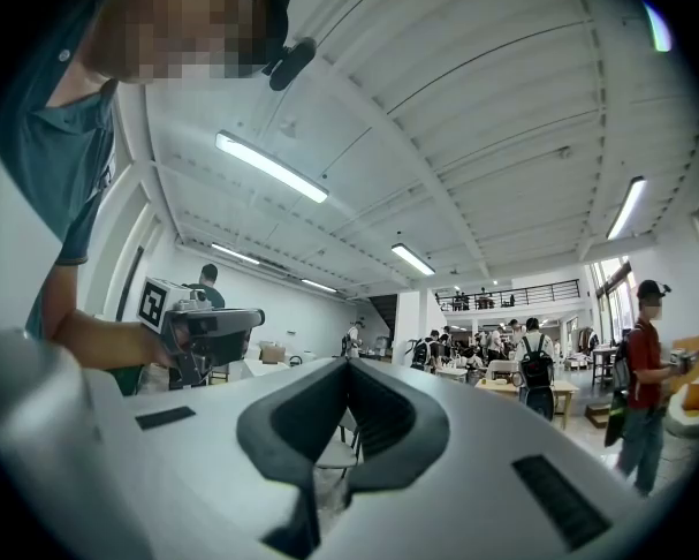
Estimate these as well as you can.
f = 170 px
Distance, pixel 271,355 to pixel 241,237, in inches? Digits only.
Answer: 117.9
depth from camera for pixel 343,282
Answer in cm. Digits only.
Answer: 503.8
